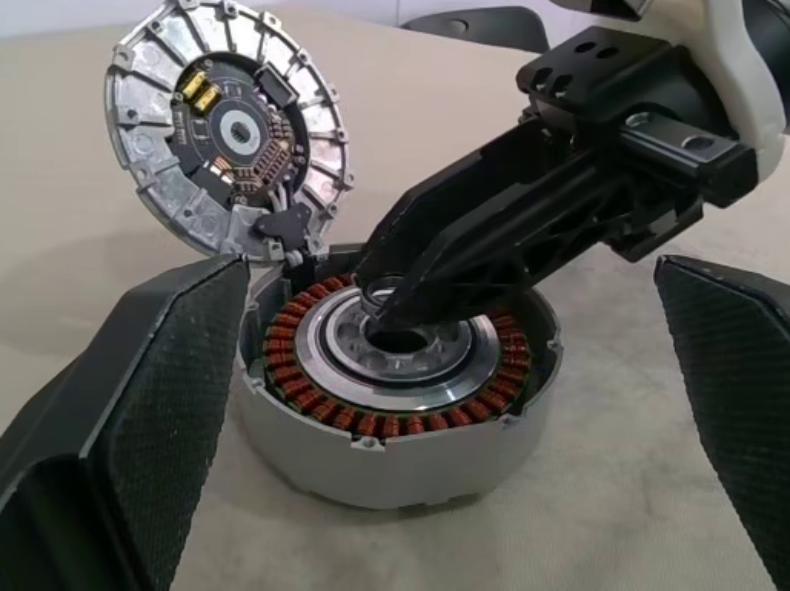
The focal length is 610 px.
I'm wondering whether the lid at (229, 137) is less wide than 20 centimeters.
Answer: Yes.
